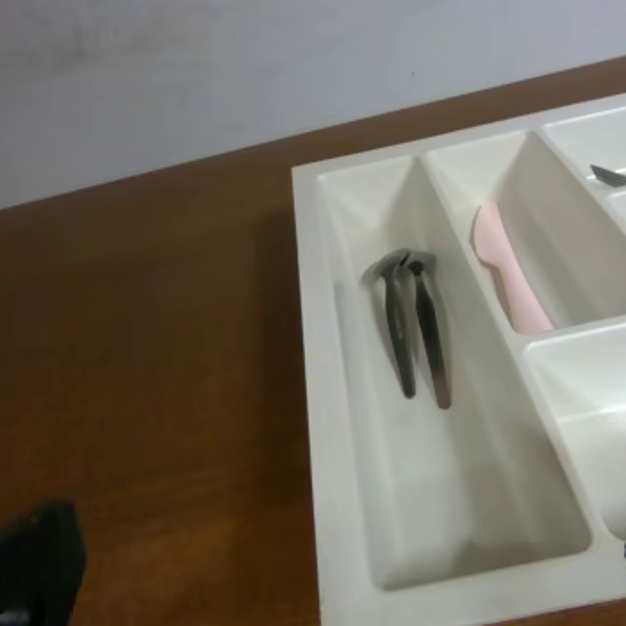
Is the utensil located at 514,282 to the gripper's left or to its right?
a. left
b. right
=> b
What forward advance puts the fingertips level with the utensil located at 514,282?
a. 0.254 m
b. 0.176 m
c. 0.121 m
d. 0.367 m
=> a
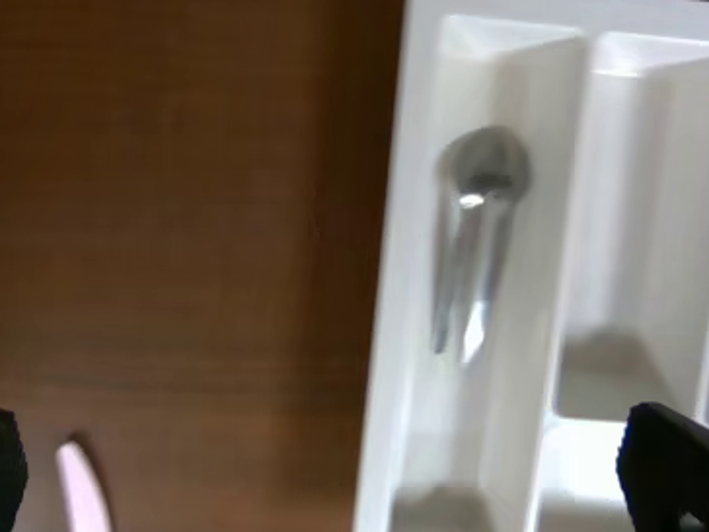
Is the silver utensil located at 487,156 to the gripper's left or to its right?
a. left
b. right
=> b
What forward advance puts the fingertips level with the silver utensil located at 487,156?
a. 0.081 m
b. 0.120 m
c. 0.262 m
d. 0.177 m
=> c
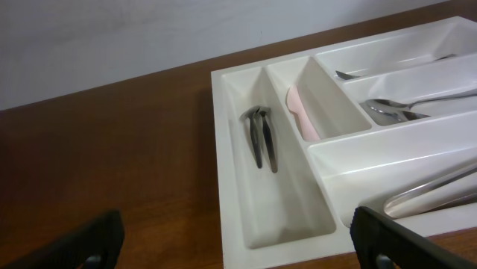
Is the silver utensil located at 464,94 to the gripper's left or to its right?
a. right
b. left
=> a
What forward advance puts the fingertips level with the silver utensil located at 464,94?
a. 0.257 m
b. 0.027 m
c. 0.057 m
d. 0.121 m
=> a
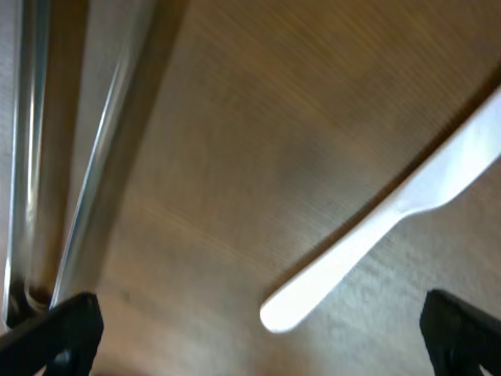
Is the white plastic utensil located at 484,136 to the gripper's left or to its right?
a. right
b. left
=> a
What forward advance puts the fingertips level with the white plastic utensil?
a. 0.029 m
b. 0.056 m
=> b
